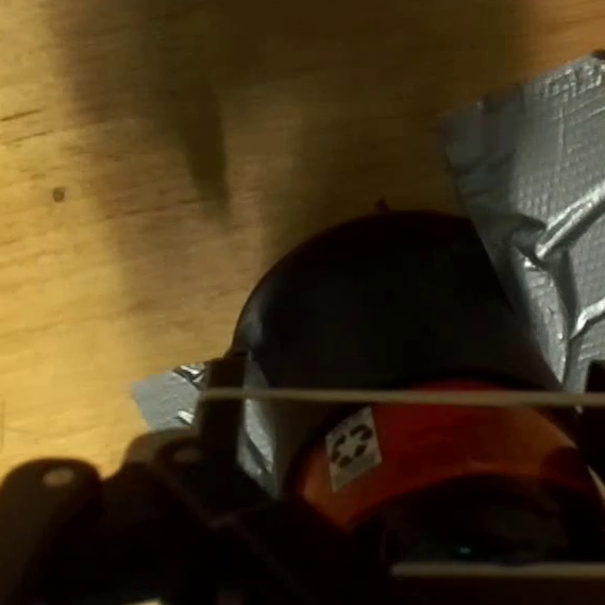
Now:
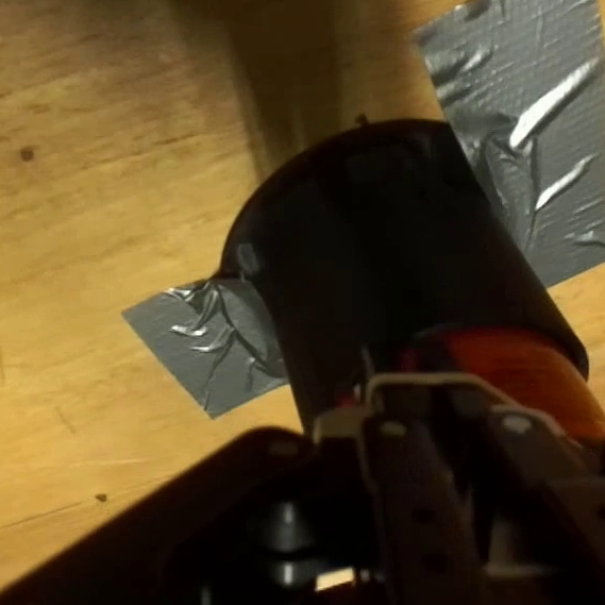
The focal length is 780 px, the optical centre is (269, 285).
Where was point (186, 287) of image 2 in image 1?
[195, 366]
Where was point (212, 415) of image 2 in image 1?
hidden
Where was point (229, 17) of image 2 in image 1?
[257, 83]
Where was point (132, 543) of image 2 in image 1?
on the gripper
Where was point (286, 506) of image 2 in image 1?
on the gripper
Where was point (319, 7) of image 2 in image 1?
[342, 84]
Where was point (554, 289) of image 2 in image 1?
hidden
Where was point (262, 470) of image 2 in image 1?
on the gripper
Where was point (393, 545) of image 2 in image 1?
on the gripper
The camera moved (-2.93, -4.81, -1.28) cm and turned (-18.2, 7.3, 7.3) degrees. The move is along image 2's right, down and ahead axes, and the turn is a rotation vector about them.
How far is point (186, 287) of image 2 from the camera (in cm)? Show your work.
In image 1: (195, 366)
Lens distortion: small
With the camera's turn undone = (195, 366) rotated by (18.2, -7.3, -7.3) degrees = (85, 131)
Disparity in y = 131 - 287 = -156 px
Pixels from centre = 131 - 285 = -154 px
Depth = (focal length * move down - pixels from centre * move ahead) / disparity = (780 * (-4.81) - (-154) * (-1.28)) / (-156) = (-3751.8 - 197.12) / (-156) = -3948.92 / (-156) = 25.3 cm
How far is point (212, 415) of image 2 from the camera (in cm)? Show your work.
In image 1: hidden, so can't triangulate
Depth: about 30.1 cm
